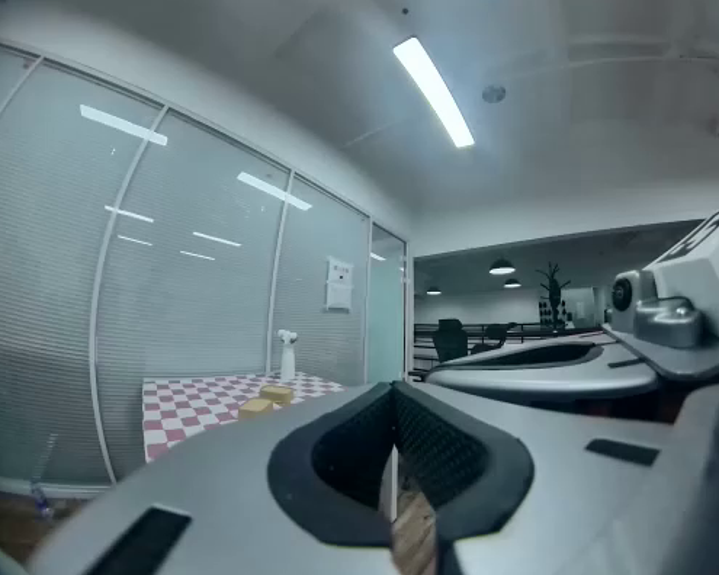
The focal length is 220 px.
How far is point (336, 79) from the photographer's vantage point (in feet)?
5.09

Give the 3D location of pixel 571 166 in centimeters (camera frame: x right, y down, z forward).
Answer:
(267.9, -153.2, 179.3)

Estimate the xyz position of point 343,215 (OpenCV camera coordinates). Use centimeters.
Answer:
(-17.4, -73.8, 219.1)

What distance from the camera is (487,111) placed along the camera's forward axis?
5.275ft

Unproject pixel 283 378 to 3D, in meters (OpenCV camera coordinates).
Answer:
(-0.480, 0.572, 1.328)

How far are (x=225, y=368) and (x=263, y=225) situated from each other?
1.01 meters

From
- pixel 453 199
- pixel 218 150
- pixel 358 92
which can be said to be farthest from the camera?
pixel 453 199

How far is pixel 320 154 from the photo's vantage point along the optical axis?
1948mm

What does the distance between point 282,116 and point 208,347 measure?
192.7 cm

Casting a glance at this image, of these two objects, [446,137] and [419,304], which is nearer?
[446,137]

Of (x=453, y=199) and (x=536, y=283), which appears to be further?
(x=536, y=283)

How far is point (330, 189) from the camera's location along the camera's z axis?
201.7 centimetres

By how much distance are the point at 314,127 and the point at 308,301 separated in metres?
1.71

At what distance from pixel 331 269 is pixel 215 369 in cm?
123.4

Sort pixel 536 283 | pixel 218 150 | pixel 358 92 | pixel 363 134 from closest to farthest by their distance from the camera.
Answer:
pixel 218 150
pixel 358 92
pixel 363 134
pixel 536 283

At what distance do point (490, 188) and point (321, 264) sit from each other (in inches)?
99.90

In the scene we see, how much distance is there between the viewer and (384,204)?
2733 millimetres

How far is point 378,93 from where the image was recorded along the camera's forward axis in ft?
5.47

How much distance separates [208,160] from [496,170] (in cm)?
325.2

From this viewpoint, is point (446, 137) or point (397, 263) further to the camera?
point (397, 263)

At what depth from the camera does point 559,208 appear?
1.92 meters

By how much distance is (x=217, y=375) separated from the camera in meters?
1.24

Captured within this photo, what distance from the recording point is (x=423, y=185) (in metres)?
3.09
